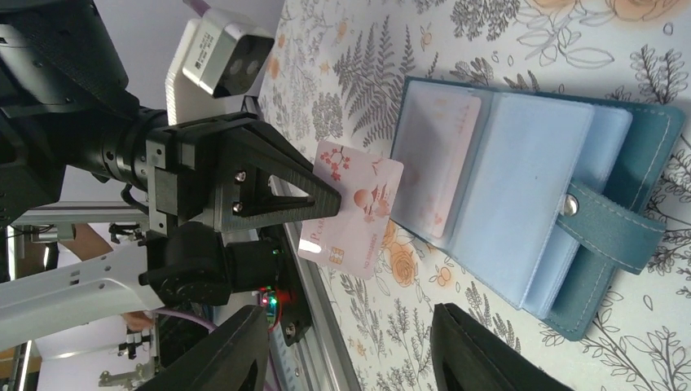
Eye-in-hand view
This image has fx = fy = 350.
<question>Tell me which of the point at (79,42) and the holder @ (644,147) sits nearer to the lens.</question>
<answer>Of the point at (79,42) and the holder @ (644,147), the shallower in depth is the holder @ (644,147).</answer>
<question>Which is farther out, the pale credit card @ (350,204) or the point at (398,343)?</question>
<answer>Between the pale credit card @ (350,204) and the point at (398,343), the object deeper in the scene is the point at (398,343).</answer>
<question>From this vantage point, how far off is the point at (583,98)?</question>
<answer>The point at (583,98) appears at a camera distance of 15.5 centimetres.</answer>
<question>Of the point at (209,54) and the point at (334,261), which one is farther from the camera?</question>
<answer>For the point at (334,261) versus the point at (209,54), the deeper object is the point at (334,261).</answer>
